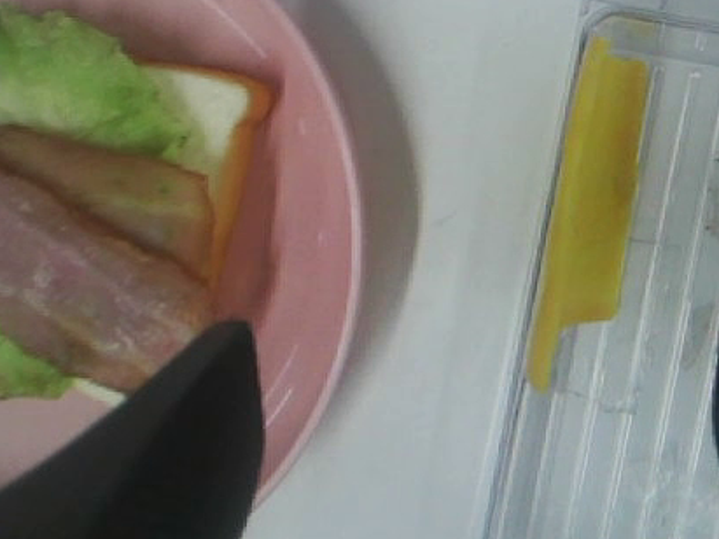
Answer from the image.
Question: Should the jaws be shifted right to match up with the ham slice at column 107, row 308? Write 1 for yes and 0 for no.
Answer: 0

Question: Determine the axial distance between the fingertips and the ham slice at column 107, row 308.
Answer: Approximately 120mm

